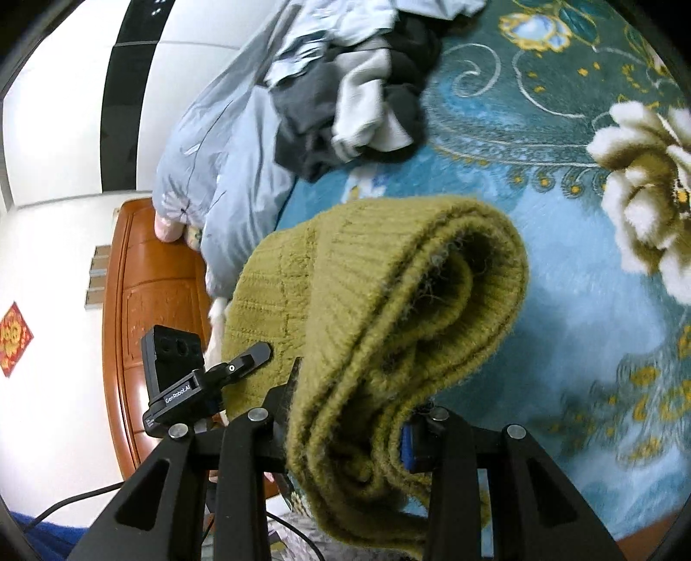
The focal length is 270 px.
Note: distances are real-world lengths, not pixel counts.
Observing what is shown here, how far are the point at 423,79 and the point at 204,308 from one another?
1133 millimetres

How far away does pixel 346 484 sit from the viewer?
0.228 ft

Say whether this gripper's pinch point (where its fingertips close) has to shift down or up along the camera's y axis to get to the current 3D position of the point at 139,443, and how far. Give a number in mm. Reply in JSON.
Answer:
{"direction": "down", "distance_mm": 509}

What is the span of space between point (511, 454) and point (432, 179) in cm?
25.4

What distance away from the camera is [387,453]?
0.070m

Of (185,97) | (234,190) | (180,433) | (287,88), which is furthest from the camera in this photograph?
(185,97)

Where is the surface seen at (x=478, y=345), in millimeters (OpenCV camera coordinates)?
(40, 15, 70)

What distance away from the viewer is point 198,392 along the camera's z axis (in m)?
0.148

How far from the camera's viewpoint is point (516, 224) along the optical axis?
17.8cm

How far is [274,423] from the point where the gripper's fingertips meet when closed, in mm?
59

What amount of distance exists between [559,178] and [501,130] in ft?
0.238

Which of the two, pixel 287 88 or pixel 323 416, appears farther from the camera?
pixel 287 88

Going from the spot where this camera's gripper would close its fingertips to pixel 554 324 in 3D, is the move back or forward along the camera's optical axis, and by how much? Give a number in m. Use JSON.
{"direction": "forward", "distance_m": 0.028}

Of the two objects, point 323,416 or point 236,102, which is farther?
point 236,102

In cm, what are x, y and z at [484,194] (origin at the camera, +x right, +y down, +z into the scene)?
(12.3, -8.9, 19.8)

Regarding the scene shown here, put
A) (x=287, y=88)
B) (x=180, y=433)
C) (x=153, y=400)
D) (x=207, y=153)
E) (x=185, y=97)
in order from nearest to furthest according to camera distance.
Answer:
(x=180, y=433) → (x=153, y=400) → (x=287, y=88) → (x=207, y=153) → (x=185, y=97)

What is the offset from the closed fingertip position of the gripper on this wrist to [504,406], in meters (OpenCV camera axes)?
(0.143, 0.063, 0.062)

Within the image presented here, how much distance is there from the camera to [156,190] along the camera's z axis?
2.799ft

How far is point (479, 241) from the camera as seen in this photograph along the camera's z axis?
0.064 meters

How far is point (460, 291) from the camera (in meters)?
0.070

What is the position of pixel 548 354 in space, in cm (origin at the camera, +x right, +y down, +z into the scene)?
(16.2, 4.6, 16.1)

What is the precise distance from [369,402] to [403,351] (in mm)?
16

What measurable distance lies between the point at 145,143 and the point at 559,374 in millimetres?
1951

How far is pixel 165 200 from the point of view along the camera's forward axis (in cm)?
86.1

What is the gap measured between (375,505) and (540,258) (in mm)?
198

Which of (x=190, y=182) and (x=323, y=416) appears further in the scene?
(x=190, y=182)

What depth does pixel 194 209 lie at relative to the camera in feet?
2.839
